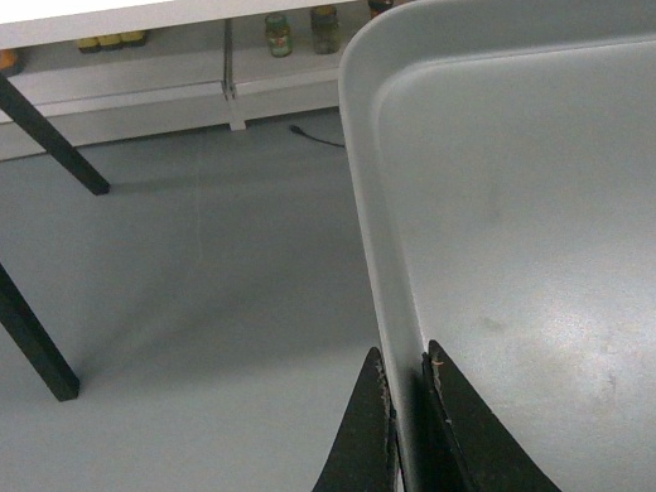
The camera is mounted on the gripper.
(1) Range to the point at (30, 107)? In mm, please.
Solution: 1077 mm
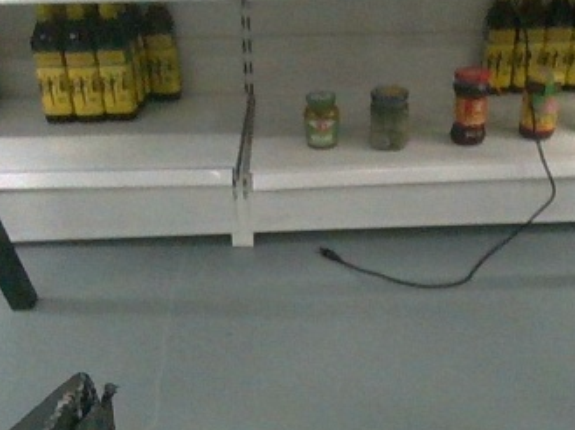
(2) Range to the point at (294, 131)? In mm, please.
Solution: 1460 mm
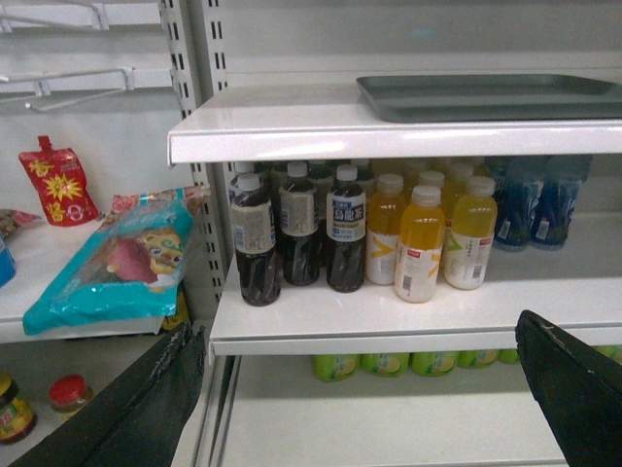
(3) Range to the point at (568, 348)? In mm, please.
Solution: 83 mm
